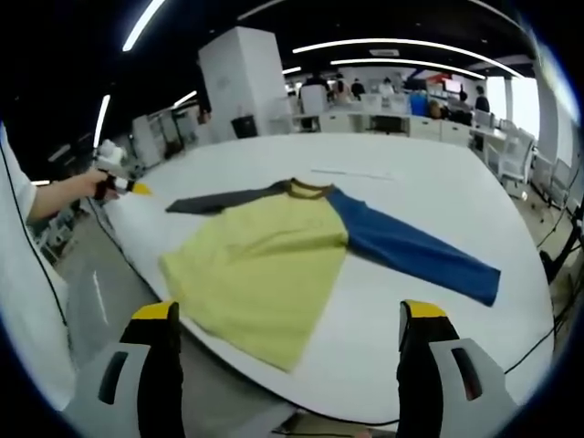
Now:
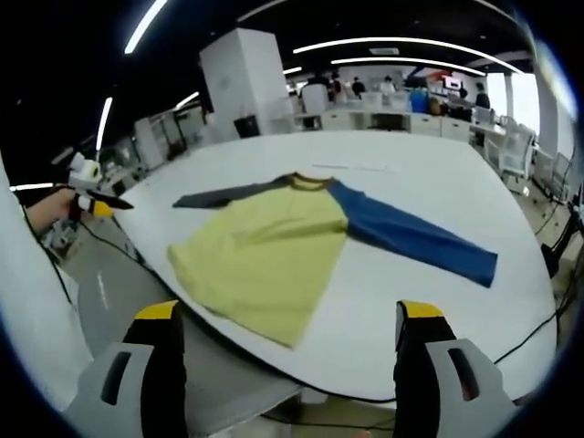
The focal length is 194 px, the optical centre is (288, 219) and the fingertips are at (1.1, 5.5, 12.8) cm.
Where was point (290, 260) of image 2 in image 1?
[287, 276]
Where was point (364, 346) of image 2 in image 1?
[363, 368]
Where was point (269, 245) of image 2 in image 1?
[265, 259]
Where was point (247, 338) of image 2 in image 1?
[242, 360]
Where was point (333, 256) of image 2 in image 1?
[332, 273]
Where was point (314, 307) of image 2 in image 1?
[311, 329]
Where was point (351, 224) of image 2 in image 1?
[352, 238]
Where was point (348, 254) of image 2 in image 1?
[348, 270]
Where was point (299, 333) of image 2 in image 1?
[296, 356]
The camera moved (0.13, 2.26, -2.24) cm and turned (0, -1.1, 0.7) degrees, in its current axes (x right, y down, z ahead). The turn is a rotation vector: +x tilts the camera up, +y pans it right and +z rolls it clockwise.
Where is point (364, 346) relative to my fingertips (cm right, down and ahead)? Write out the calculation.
Same point in image 1: (363, 368)
Lens distortion: too large to triangulate
Estimated depth ≈ 18.0 cm
Right of the camera ≈ 8.9 cm
Down from the camera ≈ 15.0 cm
From the fingertips = (right, down, depth) − fingertips = (8.9, 15.0, 18.0) − (1.1, 5.5, 12.8) = (7.8, 9.5, 5.2) cm
Is that point where the fingertips would close? no
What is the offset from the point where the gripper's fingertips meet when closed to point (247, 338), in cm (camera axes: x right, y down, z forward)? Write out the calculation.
Same point in image 1: (242, 360)
Lens distortion: too large to triangulate
Estimated depth ≈ 21.9 cm
Right of the camera ≈ -5.5 cm
Down from the camera ≈ 15.8 cm
From the fingertips = (right, down, depth) − fingertips = (-5.5, 15.8, 21.9) − (1.1, 5.5, 12.8) = (-6.6, 10.3, 9.1) cm
Is that point where the fingertips would close? no
